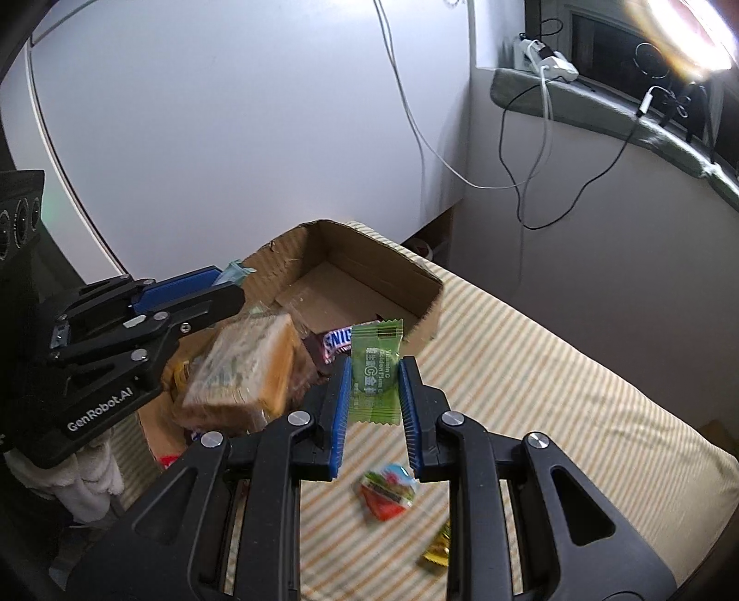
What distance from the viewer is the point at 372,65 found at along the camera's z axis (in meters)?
0.283

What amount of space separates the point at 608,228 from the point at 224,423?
24.26 inches

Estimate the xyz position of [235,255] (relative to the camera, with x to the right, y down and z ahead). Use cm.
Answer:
(-15.9, -4.3, 30.7)

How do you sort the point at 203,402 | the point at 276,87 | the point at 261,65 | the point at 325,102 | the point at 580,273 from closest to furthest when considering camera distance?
the point at 203,402 → the point at 261,65 → the point at 276,87 → the point at 325,102 → the point at 580,273

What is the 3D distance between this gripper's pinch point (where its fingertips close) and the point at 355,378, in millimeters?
10

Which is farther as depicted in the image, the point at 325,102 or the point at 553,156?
the point at 553,156

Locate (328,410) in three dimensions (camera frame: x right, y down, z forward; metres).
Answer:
(-0.013, 0.037, 0.084)

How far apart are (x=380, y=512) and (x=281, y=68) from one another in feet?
1.314

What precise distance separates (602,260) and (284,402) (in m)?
0.584

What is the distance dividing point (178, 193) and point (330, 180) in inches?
7.71

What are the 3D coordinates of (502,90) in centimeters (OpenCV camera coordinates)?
(23.8, -36.2, 37.6)

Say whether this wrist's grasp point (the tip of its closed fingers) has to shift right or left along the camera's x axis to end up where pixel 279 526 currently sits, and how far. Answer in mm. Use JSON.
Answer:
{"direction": "left", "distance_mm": 19}

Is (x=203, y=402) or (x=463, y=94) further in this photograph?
(x=463, y=94)

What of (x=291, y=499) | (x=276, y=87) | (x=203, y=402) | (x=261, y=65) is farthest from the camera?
(x=276, y=87)

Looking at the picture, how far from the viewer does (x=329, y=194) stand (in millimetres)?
363

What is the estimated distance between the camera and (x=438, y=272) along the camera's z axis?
0.308 m

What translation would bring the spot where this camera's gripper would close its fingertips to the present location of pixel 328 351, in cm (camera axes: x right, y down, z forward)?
(-3.3, 0.8, 8.3)

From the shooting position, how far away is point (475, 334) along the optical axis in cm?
25.5

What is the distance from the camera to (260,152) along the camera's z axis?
0.263 metres

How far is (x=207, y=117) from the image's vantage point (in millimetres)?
198

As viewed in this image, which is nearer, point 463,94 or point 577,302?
point 463,94

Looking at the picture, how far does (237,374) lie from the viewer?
0.185 meters

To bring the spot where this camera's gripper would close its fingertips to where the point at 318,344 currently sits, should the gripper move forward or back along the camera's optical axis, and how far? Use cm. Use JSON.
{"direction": "forward", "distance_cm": 9.1}

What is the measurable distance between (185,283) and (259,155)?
18.9 centimetres

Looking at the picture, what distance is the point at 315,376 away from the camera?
0.675 feet

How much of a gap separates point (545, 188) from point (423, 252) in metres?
0.327

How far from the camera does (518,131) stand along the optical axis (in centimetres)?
41.2
